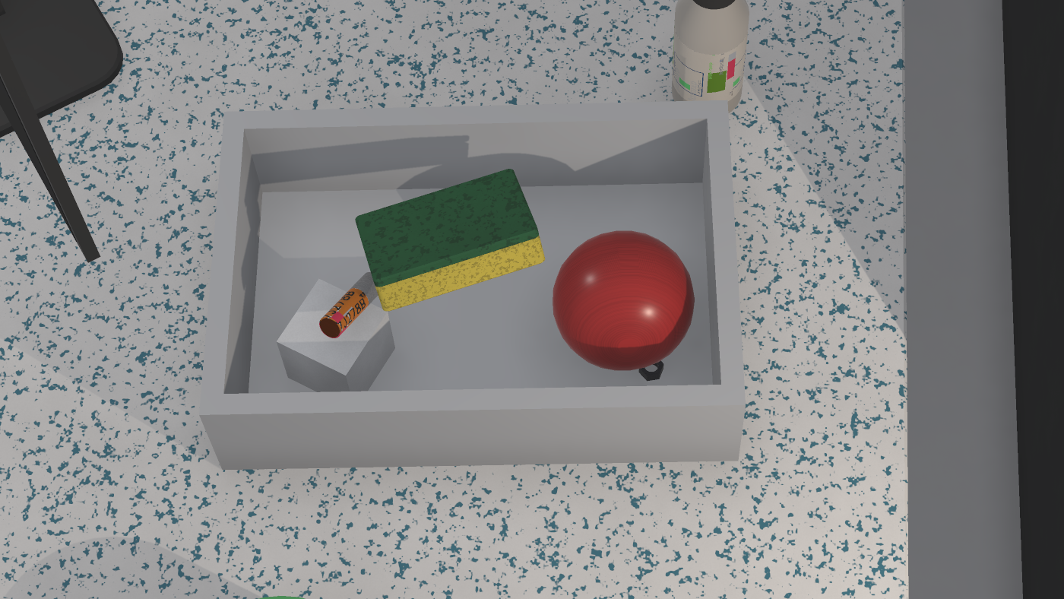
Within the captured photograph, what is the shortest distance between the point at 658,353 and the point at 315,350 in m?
0.20

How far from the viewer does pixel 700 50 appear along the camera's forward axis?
1220 mm

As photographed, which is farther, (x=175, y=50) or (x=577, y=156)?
(x=175, y=50)

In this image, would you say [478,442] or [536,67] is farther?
[536,67]

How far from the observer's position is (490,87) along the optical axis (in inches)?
51.24

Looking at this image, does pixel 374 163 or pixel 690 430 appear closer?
pixel 690 430

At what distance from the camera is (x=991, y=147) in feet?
7.08

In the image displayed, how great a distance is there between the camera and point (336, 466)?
3.858 ft

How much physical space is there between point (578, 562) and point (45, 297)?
0.37m

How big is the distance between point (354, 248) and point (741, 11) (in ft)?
0.90

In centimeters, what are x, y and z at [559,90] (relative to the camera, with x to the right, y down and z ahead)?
(1.8, -13.4, 129.9)

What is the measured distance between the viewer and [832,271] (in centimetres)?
122.8

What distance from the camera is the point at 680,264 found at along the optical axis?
1.16 meters

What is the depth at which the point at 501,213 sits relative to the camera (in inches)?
45.37

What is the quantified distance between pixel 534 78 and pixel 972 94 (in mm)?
1008

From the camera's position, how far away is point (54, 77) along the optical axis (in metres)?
1.30

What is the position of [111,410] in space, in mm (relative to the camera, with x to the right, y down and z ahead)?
(-250, 66, 1201)
